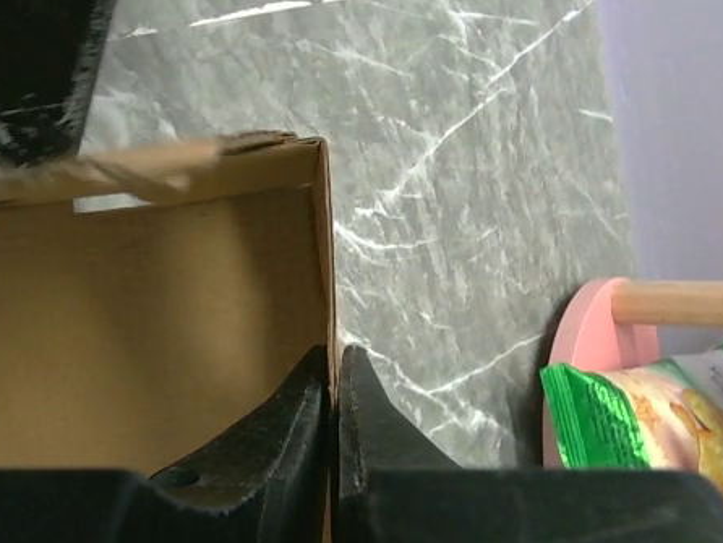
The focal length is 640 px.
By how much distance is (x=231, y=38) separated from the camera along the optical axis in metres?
0.237

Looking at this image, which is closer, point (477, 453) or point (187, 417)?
point (187, 417)

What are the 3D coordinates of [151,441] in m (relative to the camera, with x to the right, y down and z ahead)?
(-0.060, 0.049, 0.182)

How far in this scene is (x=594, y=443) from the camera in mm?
343

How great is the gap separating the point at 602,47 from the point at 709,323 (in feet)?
0.760

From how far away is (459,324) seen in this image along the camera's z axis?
0.348 metres

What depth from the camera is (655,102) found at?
1.667 ft

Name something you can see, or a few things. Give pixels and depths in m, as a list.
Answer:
- cardboard (119,334): 0.179 m

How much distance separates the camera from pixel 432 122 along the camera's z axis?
1.082 ft

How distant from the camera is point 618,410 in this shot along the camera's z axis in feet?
1.115

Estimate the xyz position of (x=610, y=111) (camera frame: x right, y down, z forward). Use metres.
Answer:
(0.198, -0.128, 0.508)

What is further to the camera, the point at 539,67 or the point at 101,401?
the point at 539,67

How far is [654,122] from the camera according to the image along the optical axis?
515mm

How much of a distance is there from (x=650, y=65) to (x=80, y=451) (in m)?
0.492

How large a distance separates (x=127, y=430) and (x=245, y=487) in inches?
4.93

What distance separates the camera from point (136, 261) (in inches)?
6.88

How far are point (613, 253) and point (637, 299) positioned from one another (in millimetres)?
93

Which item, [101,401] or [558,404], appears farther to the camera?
[558,404]
